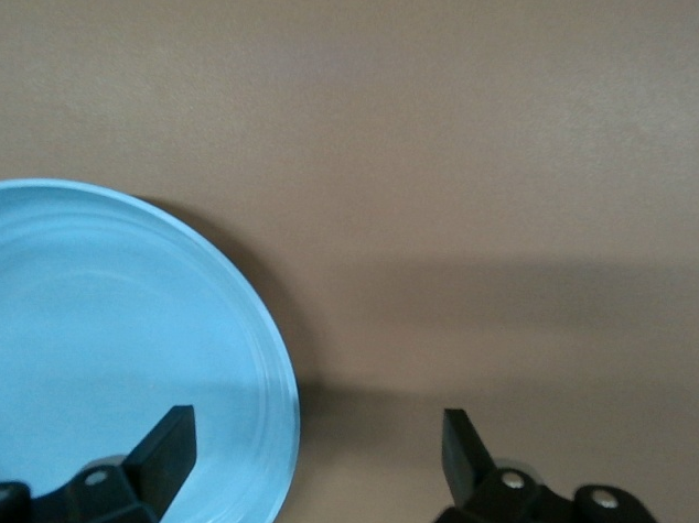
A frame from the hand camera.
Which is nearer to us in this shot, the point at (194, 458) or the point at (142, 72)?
the point at (194, 458)
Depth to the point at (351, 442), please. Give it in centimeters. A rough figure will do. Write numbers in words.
twenty-one centimetres
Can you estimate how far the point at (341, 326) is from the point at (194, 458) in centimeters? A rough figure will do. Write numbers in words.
eight centimetres
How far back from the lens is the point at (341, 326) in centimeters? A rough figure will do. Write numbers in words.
twenty centimetres
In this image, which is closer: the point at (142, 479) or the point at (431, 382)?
the point at (142, 479)
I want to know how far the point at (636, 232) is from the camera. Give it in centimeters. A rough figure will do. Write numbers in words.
nineteen centimetres
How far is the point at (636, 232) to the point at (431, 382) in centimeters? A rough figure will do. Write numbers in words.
eleven centimetres
